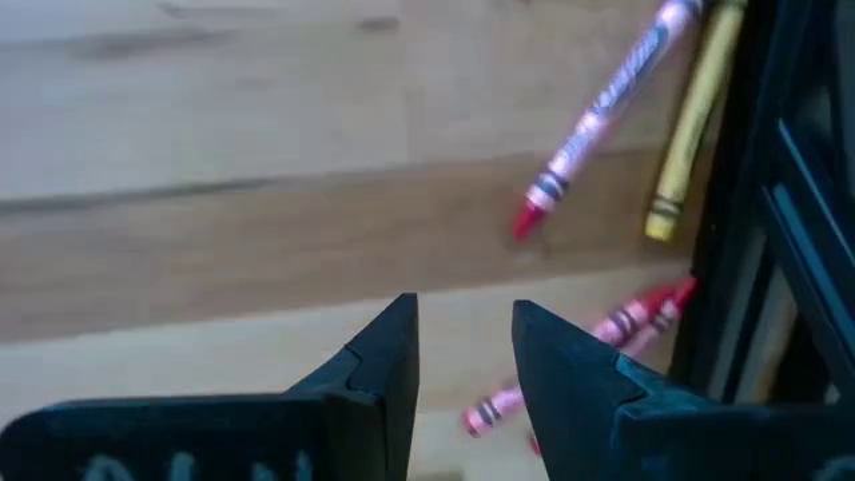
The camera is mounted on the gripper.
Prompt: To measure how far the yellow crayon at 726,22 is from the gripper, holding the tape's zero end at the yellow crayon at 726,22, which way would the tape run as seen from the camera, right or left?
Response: left

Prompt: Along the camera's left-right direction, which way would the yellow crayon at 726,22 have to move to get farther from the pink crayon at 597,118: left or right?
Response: right

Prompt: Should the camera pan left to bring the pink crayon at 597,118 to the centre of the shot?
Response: no

